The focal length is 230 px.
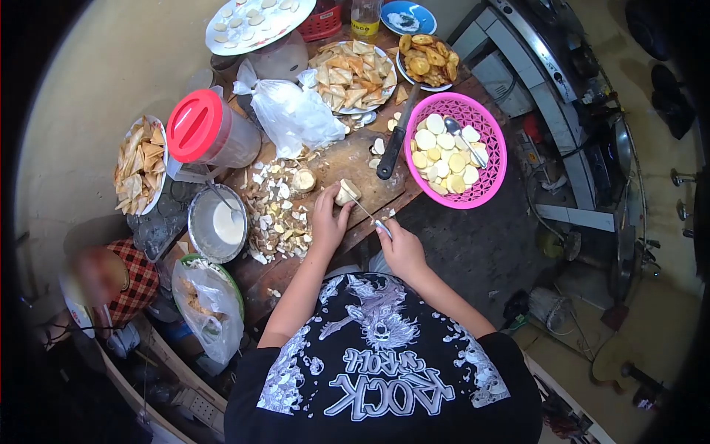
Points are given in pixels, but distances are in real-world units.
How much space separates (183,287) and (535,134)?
192.0cm

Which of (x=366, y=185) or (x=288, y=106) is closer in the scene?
(x=288, y=106)

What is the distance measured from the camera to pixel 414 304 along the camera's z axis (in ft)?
1.058

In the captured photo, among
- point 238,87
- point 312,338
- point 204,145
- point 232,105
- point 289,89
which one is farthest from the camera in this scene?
point 232,105

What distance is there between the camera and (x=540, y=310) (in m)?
1.368

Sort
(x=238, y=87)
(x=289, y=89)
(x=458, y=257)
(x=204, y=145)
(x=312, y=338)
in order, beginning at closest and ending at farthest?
(x=312, y=338), (x=204, y=145), (x=238, y=87), (x=289, y=89), (x=458, y=257)

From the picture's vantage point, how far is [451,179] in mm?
521

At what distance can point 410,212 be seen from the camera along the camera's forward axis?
132.2 centimetres

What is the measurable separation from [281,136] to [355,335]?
0.407 m

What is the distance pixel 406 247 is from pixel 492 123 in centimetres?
37.4

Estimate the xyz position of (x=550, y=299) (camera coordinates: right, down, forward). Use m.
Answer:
(1.544, 0.637, 1.339)

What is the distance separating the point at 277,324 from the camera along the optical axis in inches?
14.05

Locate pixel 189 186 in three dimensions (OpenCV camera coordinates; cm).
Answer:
(-43.2, -9.0, 43.5)

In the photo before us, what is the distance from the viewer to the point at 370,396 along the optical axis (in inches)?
7.17

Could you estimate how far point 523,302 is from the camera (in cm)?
153.4

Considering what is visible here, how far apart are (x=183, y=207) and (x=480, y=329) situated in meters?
0.740

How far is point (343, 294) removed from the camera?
1.134ft

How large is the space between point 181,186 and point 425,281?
22.51 inches

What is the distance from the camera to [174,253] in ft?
1.655

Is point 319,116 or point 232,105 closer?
point 319,116

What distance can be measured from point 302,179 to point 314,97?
175mm

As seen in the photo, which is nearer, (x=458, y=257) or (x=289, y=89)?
(x=289, y=89)

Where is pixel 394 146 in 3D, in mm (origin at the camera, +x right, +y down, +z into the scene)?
(55, -139, 396)
